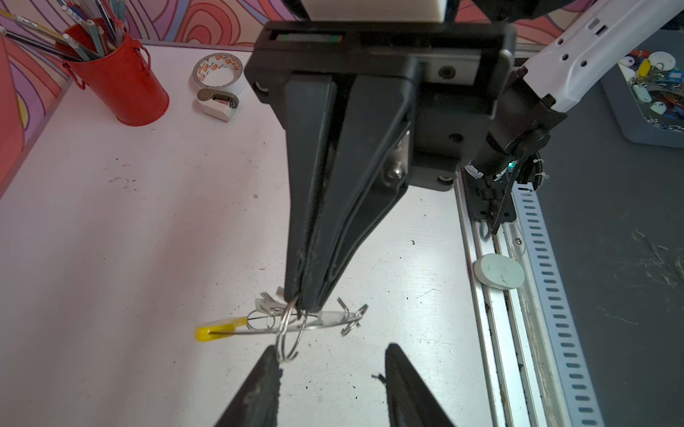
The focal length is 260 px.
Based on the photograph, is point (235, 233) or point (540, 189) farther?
point (540, 189)

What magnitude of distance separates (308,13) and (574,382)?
464mm

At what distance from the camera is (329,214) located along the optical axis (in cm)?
9.0

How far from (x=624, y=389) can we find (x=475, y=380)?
0.599 feet

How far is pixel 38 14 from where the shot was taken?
1.456 feet

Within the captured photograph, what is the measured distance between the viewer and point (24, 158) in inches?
16.27

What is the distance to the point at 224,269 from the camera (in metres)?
0.358

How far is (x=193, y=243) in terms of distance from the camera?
1.208ft

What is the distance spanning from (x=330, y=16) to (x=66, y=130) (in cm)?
57.7

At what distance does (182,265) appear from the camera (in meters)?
0.356

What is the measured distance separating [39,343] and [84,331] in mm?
51

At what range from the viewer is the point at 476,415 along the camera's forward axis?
312 millimetres

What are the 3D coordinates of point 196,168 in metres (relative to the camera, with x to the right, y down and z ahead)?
(-0.238, -0.068, 0.417)

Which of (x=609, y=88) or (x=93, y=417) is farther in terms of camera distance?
(x=609, y=88)

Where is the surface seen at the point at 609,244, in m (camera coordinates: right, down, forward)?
(0.406, 0.044, 0.410)

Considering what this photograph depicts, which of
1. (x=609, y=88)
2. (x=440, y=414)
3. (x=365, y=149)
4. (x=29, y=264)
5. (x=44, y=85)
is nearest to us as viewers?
(x=440, y=414)

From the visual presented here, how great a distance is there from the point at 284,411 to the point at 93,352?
0.244 metres

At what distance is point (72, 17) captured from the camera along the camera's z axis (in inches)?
12.97

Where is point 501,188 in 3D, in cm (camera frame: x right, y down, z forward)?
(25.4, -3.7, 42.5)

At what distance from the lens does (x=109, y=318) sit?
323mm

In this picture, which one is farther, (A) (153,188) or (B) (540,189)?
(B) (540,189)

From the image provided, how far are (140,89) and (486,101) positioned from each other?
1.662 ft

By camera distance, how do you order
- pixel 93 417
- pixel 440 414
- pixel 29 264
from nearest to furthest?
1. pixel 440 414
2. pixel 93 417
3. pixel 29 264
